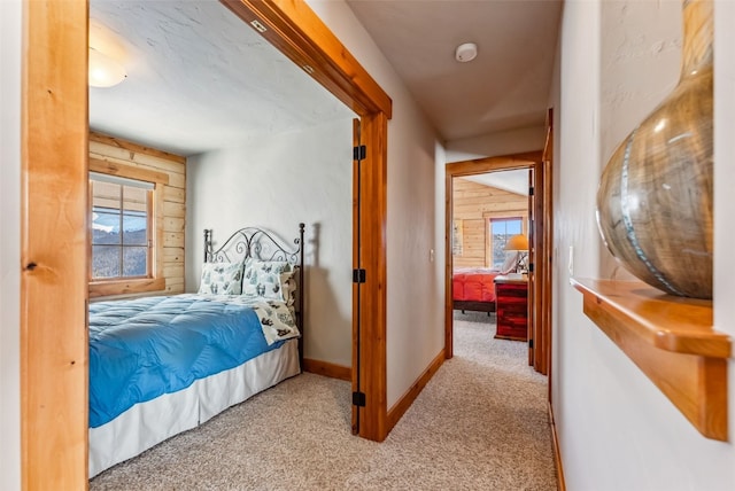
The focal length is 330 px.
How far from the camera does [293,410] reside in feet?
8.09

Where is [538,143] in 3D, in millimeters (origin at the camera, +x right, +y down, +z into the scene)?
(1681, -1002, 3289)

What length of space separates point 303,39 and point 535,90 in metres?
2.01

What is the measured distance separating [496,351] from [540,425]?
5.34 ft

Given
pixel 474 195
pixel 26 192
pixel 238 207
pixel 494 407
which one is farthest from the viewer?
pixel 474 195

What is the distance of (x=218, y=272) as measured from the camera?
12.1 ft

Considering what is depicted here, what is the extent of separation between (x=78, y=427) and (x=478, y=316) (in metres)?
5.92

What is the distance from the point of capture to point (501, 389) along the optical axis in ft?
9.11

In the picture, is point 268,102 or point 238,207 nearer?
point 268,102

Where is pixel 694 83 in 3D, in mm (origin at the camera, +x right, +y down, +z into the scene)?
(374, -186, 381)

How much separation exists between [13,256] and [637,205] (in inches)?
37.4

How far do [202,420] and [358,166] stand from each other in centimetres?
202

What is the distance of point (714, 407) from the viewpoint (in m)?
0.29

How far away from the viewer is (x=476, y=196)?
8508 mm

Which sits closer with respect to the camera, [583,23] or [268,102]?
[583,23]

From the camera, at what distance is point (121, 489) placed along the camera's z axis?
1.68 m

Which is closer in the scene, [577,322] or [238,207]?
[577,322]

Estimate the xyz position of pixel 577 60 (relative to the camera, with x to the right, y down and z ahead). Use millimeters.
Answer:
(771, -683, 1228)

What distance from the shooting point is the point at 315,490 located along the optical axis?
1.63 metres

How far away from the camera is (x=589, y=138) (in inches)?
38.3

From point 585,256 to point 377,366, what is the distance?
4.50 ft

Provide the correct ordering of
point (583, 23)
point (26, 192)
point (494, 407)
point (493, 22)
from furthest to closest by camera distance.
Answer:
point (494, 407) → point (493, 22) → point (583, 23) → point (26, 192)

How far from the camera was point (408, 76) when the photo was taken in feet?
7.83
